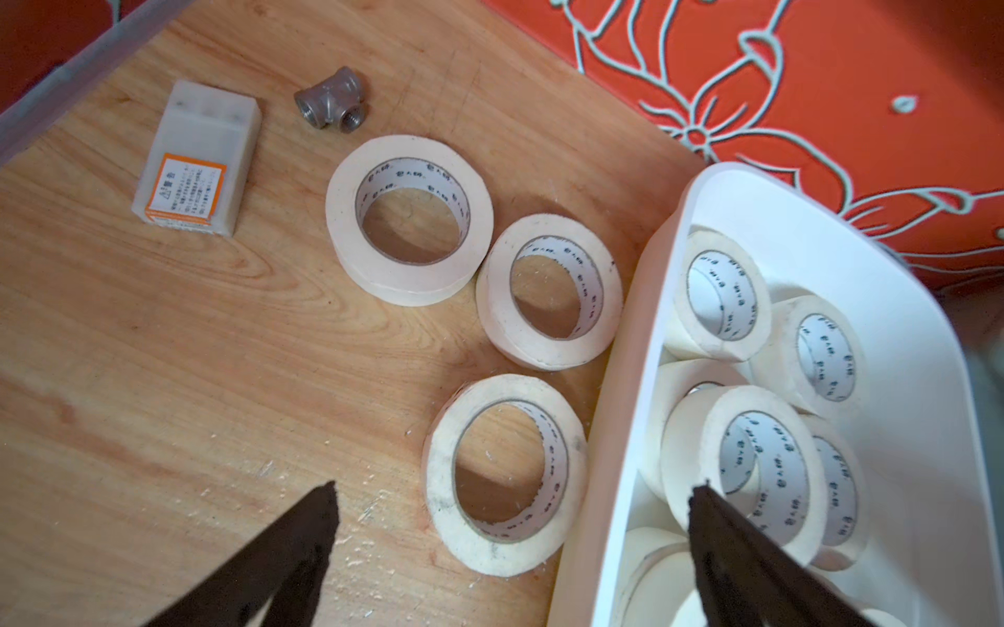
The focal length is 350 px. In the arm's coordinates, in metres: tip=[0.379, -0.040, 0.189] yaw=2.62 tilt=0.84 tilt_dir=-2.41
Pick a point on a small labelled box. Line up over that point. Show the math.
Small labelled box: at (193, 177)
Spot straight below the gripper: (435, 460)
Error right in the picture ≈ -0.164 m
Error up in the picture ≈ 0.164 m
Picture right, in the arm's axes = (cos(yaw), sin(yaw)) = (cos(2.62), sin(2.62)) = (-0.867, 0.498)
Picture up, in the arm's axes = (-sin(yaw), cos(yaw)) = (-0.498, -0.867)
Move = error right × picture right + error up × picture up = -0.164 × (-0.867, 0.498) + 0.164 × (-0.498, -0.867) = (0.061, -0.224) m
Goal = tip + move = (0.379, -0.040) + (0.061, -0.224) = (0.440, -0.264) m
Distance to move = √(0.061² + (-0.224)²) = 0.232 m
Lined up before moving (within 0.02 m)? 0.232 ≥ 0.02, so no
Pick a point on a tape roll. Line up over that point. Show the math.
Tape roll: at (399, 162)
Spot straight below the gripper: (435, 460)
Error right in the picture ≈ -0.039 m
Error up in the picture ≈ 0.194 m
Picture right, in the arm's axes = (cos(yaw), sin(yaw)) = (cos(2.62), sin(2.62)) = (-0.867, 0.498)
Picture up, in the arm's axes = (-sin(yaw), cos(yaw)) = (-0.498, -0.867)
Move = error right × picture right + error up × picture up = -0.039 × (-0.867, 0.498) + 0.194 × (-0.498, -0.867) = (-0.063, -0.188) m
Goal = tip + move = (0.379, -0.040) + (-0.063, -0.188) = (0.316, -0.228) m
Distance to move = √((-0.063)² + (-0.188)²) = 0.198 m
Lined up before moving (within 0.02 m)? 0.198 ≥ 0.02, so no
